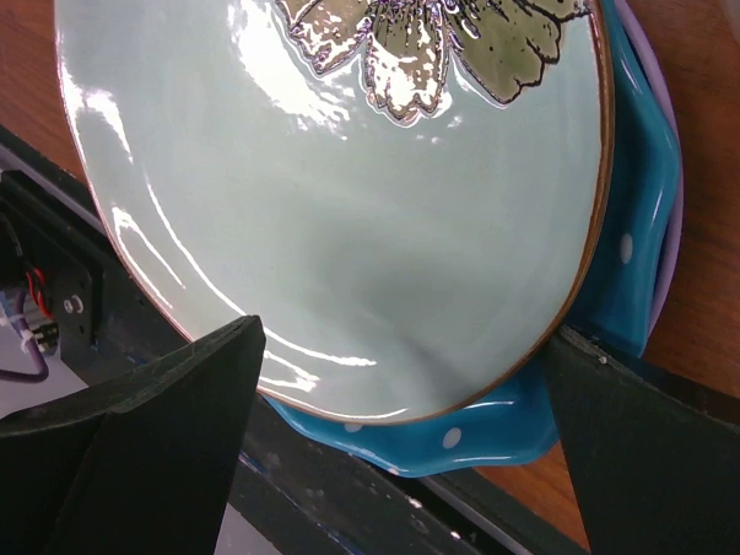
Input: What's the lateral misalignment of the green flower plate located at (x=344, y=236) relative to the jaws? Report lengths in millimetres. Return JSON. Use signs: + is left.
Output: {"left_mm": 19}
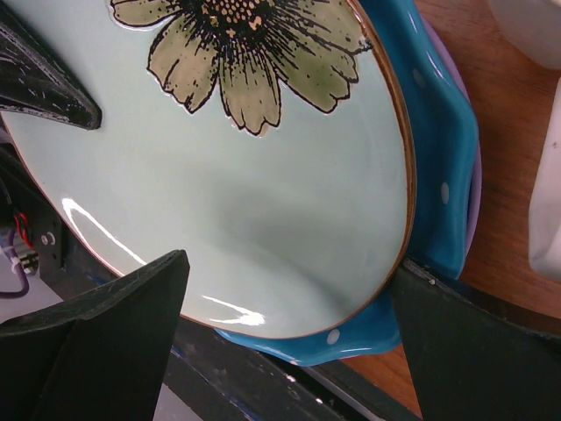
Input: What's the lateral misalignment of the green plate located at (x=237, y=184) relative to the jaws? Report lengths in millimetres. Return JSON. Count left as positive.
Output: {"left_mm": 21}
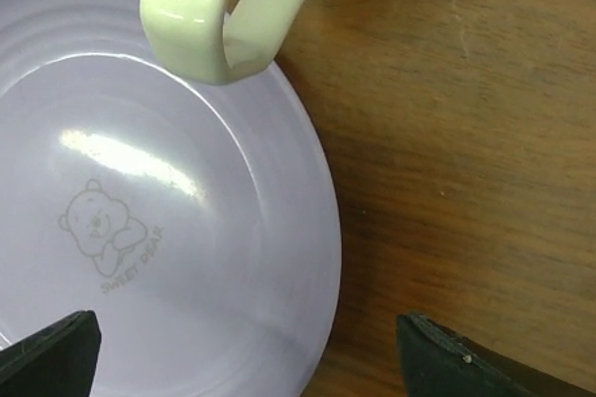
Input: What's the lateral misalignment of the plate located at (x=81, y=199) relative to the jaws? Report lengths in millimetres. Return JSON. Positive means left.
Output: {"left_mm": 67}
